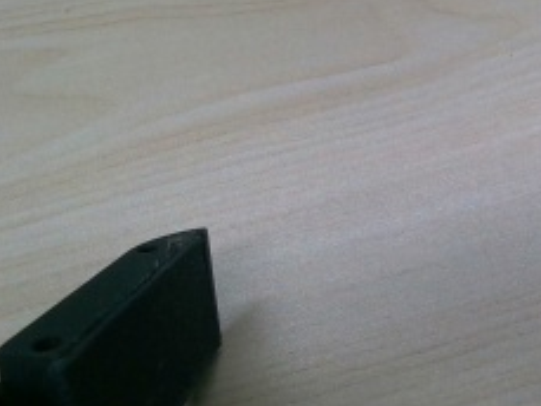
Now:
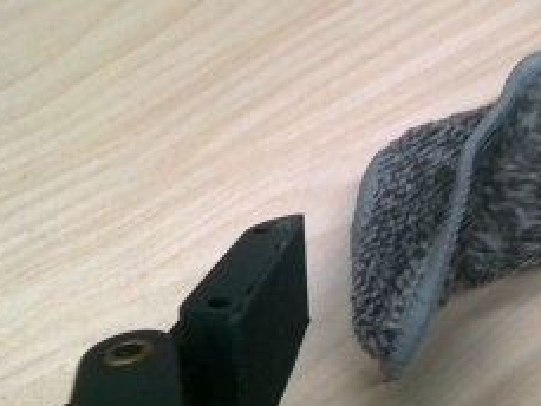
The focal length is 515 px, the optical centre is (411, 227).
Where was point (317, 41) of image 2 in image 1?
out of view
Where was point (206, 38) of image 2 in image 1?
out of view
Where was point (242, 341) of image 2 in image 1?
on the gripper
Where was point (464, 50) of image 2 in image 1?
out of view
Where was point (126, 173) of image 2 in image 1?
out of view
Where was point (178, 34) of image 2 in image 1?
out of view
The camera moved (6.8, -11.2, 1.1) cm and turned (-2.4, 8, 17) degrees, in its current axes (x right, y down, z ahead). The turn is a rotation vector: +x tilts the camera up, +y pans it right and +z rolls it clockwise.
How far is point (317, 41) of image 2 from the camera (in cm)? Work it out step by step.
In image 1: out of view, so can't triangulate
Estimated depth ≈ 17.7 cm
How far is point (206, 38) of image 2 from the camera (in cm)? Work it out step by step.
In image 1: out of view, so can't triangulate
Estimated depth ≈ 17.8 cm
